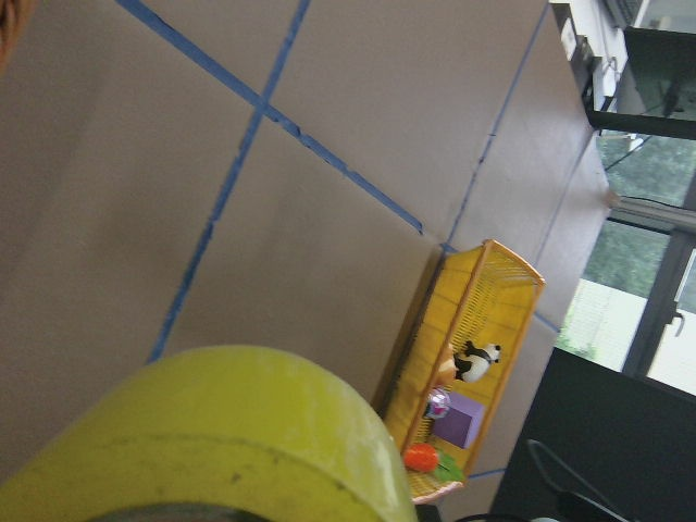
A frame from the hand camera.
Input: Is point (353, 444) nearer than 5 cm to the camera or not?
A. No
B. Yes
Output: A
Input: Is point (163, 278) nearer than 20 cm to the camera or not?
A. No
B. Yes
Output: A
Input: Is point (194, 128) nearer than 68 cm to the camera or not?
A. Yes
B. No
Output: A
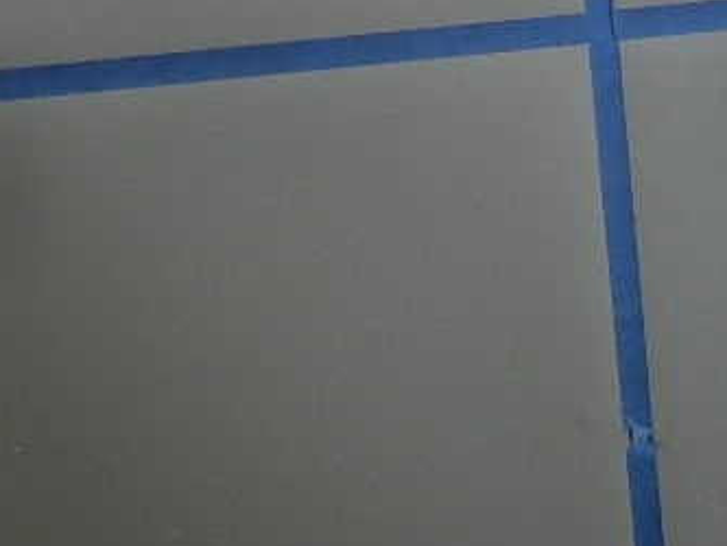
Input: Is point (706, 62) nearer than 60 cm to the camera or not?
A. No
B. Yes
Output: B
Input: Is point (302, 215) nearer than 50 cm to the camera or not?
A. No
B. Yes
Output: B
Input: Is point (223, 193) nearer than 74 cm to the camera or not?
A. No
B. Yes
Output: B
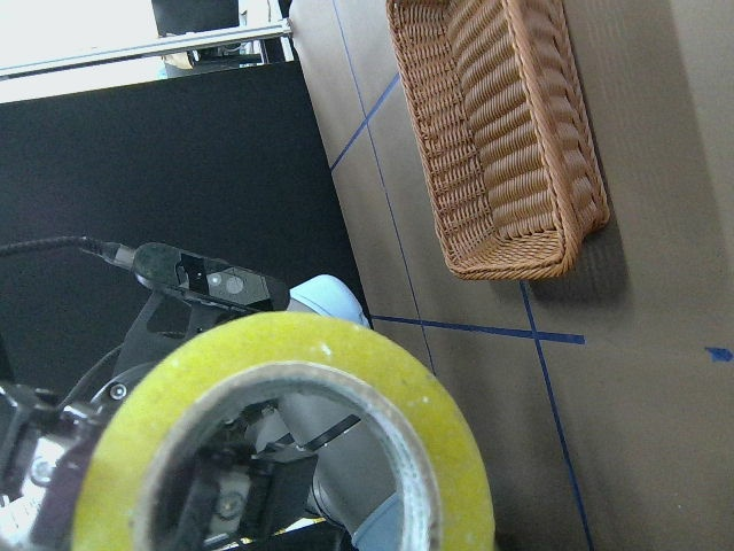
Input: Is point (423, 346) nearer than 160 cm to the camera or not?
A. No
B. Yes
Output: B
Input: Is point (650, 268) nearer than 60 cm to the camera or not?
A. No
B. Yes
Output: B
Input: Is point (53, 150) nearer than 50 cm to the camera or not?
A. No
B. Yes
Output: A
